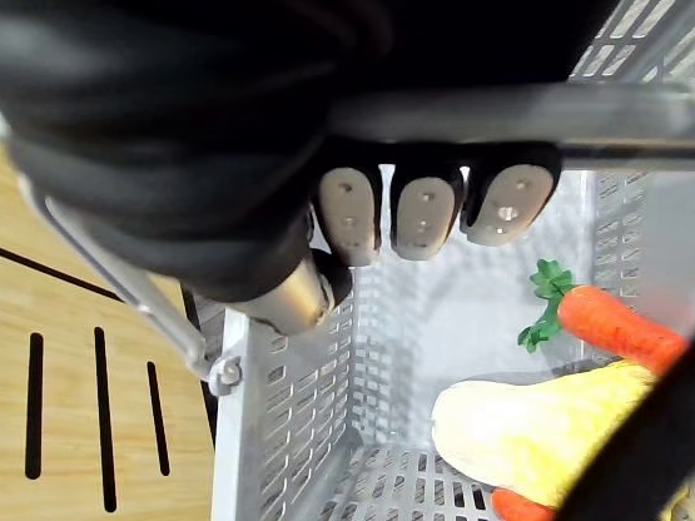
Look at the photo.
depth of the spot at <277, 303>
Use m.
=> roughly 0.09 m
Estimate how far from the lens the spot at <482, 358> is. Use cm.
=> roughly 33 cm
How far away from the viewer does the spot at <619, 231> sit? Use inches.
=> roughly 11 in
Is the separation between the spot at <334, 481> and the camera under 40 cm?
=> yep
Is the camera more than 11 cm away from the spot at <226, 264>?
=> nope
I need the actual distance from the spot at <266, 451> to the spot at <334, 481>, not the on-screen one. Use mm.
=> roughly 106 mm
